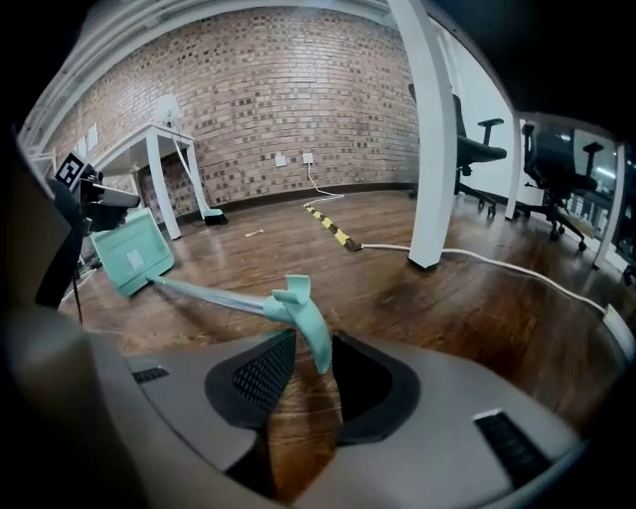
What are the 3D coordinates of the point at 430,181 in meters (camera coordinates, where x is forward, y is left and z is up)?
(0.218, -0.204, 0.129)

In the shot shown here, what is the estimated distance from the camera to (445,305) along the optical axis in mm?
195

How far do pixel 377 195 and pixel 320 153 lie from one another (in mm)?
643

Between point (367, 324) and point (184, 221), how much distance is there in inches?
66.41

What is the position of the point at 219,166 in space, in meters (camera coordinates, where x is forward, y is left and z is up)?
(1.052, 0.859, 0.747)

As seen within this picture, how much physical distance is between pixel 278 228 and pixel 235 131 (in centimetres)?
110.4

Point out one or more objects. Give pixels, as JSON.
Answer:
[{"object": "teal grip", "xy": [303, 317]}, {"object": "pan", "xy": [129, 254]}]

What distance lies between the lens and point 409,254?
310 millimetres

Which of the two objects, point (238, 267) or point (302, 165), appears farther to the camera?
point (302, 165)

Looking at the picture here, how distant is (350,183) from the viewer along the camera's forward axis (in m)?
1.411

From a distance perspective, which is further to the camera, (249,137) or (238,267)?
(249,137)

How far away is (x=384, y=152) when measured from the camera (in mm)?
1342

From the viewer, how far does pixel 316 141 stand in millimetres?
1169

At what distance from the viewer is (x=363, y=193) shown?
1.401 metres

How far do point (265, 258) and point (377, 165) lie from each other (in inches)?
61.64

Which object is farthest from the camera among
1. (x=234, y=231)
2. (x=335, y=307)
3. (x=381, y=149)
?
(x=381, y=149)

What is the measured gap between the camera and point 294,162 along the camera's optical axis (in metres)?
1.210

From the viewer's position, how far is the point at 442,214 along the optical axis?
227mm
